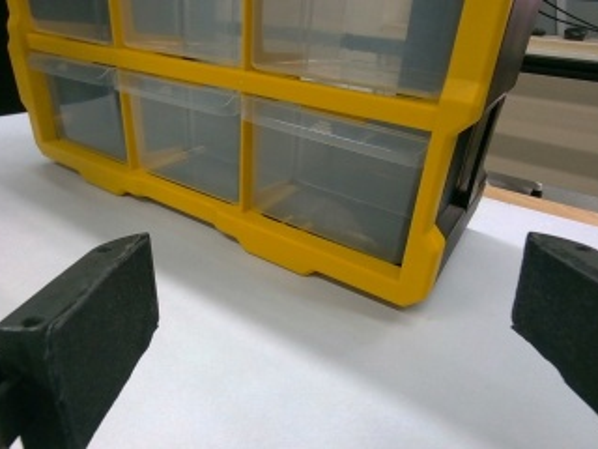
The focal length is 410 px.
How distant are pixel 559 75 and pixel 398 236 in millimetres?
911

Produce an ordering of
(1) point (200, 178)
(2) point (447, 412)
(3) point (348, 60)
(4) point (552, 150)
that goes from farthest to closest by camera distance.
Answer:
1. (4) point (552, 150)
2. (1) point (200, 178)
3. (3) point (348, 60)
4. (2) point (447, 412)

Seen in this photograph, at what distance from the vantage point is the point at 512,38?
7.81 inches

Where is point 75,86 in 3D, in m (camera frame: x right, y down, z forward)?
(-0.194, -0.120, 0.352)

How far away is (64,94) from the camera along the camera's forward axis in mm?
365

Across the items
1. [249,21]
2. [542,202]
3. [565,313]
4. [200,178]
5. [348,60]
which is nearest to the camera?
[565,313]

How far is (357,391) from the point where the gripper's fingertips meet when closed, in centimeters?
10.5

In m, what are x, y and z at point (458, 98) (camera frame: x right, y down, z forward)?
(0.071, -0.056, 0.179)

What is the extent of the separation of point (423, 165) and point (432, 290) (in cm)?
9.6

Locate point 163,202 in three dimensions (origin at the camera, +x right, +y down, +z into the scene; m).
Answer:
(-0.114, -0.018, 0.343)

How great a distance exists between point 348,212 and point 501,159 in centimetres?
125.2

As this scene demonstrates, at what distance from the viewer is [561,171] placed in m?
1.23

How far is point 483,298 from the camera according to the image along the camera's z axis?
0.26 meters

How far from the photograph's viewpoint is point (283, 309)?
0.23m

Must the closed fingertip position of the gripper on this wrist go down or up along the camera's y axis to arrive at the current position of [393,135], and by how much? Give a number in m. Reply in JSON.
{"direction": "up", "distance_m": 0.051}

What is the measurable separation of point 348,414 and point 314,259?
0.323 ft

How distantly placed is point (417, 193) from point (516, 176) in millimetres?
1273

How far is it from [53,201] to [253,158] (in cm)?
18.8

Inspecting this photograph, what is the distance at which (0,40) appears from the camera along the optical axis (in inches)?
46.26

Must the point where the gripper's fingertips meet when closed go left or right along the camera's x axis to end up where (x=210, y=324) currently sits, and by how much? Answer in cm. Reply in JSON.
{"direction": "left", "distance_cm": 5.7}

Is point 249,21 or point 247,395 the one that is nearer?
point 247,395

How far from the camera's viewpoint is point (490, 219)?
35.6 cm

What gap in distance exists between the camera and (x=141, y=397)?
0.585 feet

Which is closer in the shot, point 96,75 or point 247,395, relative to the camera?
point 247,395

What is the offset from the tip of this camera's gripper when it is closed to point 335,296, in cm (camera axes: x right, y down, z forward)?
(1.3, 3.8, 13.7)

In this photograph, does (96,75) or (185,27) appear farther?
(96,75)

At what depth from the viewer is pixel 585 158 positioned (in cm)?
118.6
